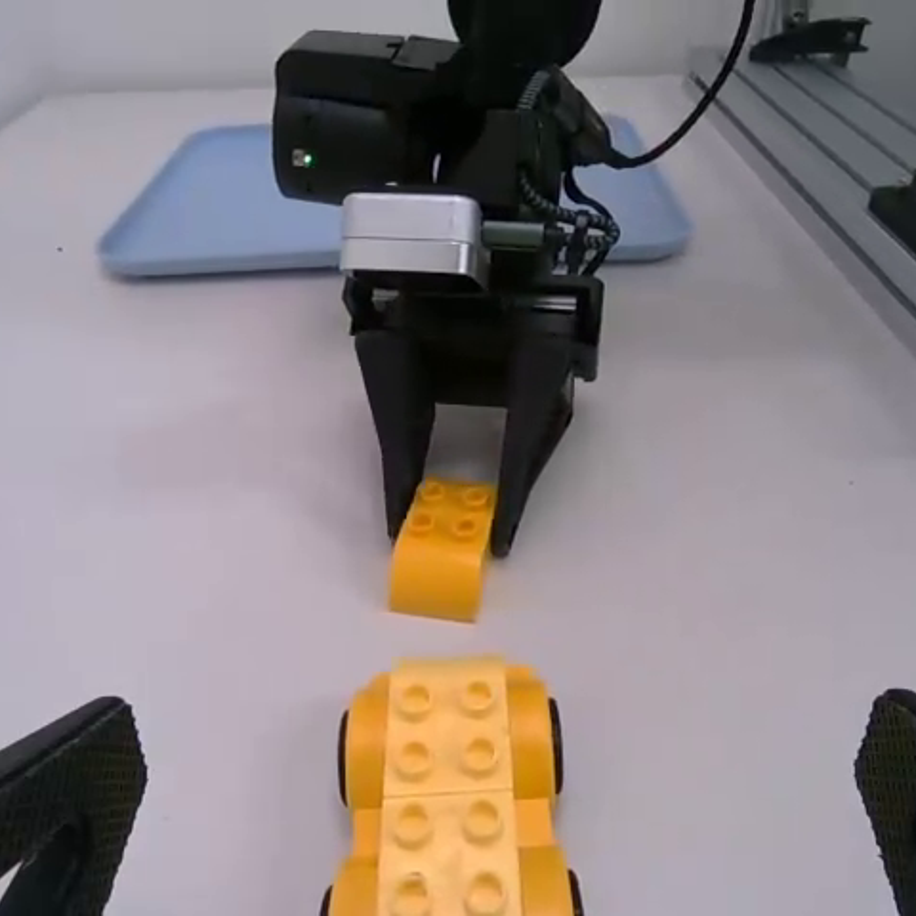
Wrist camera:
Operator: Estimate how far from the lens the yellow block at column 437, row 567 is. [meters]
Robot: 0.258 meters
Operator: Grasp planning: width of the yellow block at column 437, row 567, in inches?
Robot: 1.3 inches
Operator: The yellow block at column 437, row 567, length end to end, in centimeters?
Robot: 5.2 centimeters
